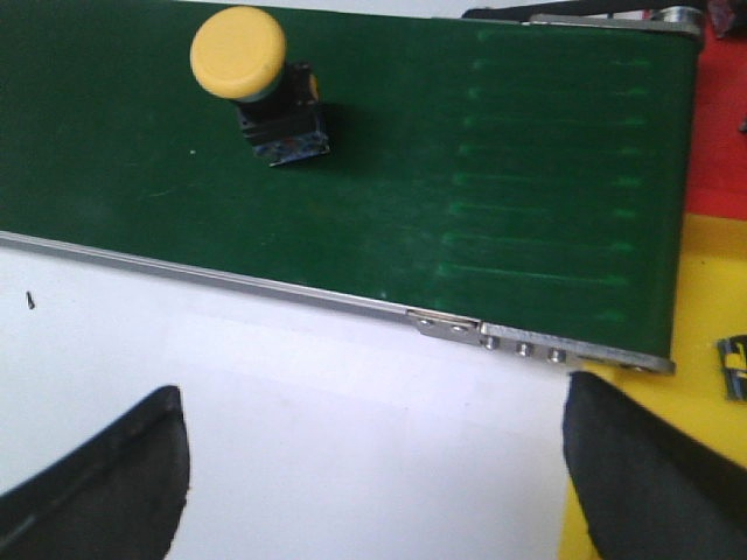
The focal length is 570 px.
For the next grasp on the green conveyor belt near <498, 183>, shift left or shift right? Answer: right
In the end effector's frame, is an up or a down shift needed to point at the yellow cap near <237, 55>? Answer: up
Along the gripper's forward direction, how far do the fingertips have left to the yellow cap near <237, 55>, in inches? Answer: about 5.2 in
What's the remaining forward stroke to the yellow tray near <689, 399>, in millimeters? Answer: about 155 mm
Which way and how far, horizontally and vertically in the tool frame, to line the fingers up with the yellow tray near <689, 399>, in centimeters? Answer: 15.8 cm to the right, 9.5 cm down
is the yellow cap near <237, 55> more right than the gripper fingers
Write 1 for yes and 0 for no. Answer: 0
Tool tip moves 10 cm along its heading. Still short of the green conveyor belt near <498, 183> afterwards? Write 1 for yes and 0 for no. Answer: 1
